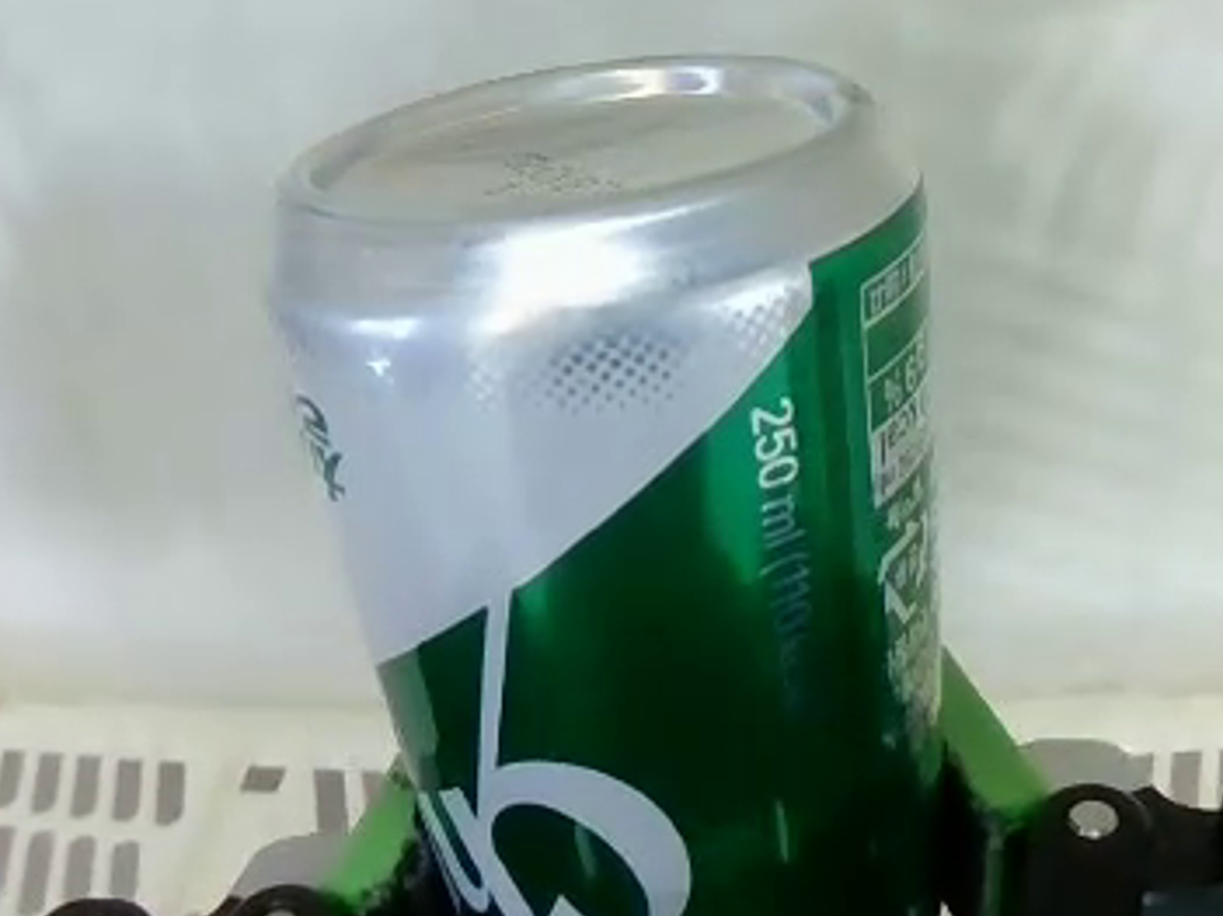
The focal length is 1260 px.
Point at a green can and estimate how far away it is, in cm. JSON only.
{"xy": [604, 308], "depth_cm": 8.1}
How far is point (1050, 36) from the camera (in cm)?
20.3
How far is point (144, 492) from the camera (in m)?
0.262
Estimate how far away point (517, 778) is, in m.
0.098
